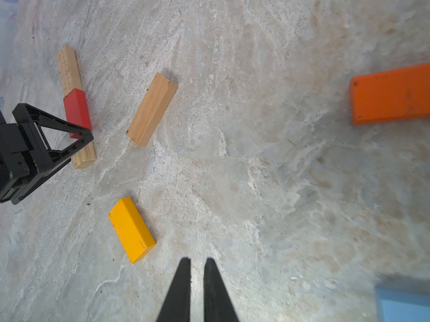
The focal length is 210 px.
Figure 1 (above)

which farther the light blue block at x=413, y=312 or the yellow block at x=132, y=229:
the yellow block
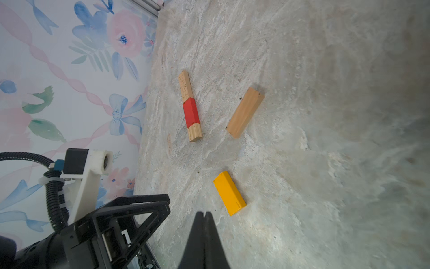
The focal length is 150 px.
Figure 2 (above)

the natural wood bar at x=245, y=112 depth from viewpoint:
24.3 cm
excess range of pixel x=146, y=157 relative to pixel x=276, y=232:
32.2 cm
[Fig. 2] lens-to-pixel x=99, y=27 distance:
48.1 cm
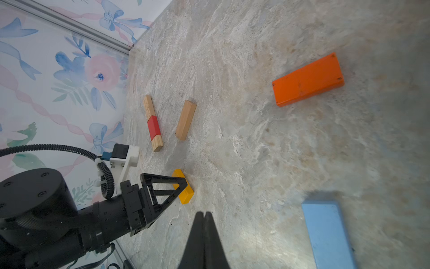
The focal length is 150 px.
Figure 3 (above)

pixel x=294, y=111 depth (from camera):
18.2 cm
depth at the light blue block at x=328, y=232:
14.0 cm
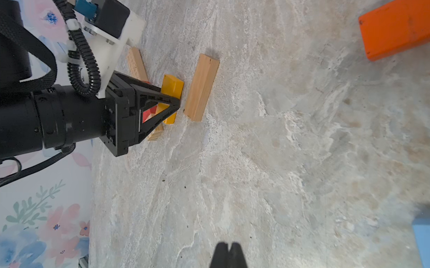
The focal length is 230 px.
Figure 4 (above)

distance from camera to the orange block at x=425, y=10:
13.1 cm
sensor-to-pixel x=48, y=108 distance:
22.2 cm
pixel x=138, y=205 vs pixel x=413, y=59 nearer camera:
pixel x=413, y=59
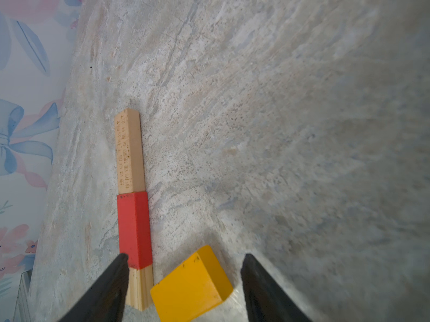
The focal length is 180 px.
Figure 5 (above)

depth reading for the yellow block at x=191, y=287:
11.6 cm
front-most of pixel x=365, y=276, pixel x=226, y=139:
pixel x=365, y=276
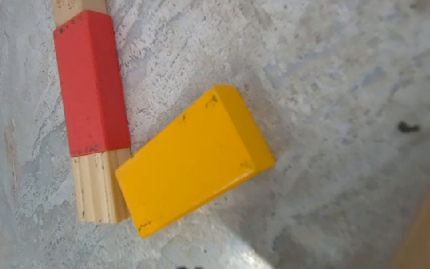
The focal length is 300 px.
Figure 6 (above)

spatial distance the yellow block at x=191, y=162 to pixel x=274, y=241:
3.8 cm
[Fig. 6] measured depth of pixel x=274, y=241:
10.6 cm
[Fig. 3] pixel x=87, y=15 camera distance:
51.1 cm
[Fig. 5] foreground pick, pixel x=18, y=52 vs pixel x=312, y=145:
pixel x=312, y=145
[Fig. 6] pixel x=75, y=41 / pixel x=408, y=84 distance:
12.9 cm
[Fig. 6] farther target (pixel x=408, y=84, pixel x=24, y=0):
pixel x=24, y=0
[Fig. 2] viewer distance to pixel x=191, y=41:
38.4 cm
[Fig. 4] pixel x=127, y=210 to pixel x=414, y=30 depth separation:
32.0 cm
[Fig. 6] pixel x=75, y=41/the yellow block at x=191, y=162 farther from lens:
pixel x=75, y=41
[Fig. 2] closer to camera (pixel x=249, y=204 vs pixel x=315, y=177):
pixel x=315, y=177
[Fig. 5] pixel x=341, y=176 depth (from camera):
9.7 cm
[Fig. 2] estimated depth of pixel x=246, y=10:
27.2 cm
